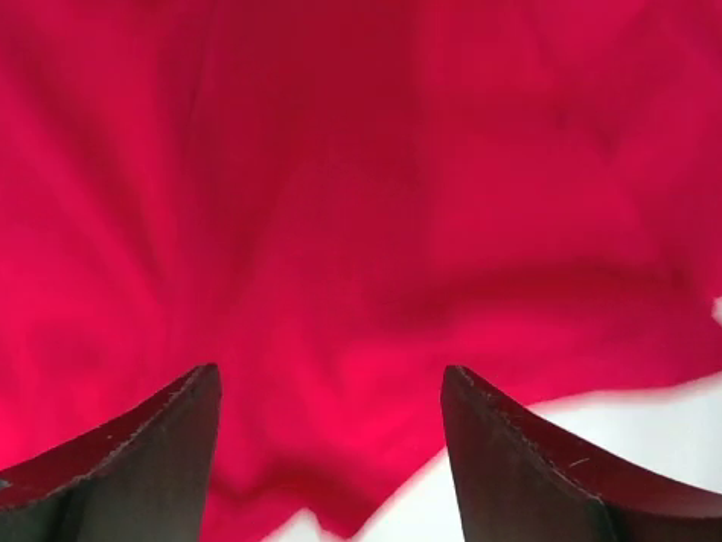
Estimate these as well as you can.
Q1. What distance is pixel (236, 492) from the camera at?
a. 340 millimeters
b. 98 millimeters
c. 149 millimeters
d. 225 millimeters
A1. d. 225 millimeters

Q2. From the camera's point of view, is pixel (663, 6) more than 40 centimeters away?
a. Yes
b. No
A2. b. No

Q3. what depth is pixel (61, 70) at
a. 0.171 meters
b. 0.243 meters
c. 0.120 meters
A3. a. 0.171 meters

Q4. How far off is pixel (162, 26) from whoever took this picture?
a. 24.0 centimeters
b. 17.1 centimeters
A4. b. 17.1 centimeters

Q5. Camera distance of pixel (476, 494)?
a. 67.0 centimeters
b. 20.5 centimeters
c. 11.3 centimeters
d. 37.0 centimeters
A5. c. 11.3 centimeters

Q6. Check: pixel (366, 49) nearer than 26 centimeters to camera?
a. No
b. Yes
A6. b. Yes

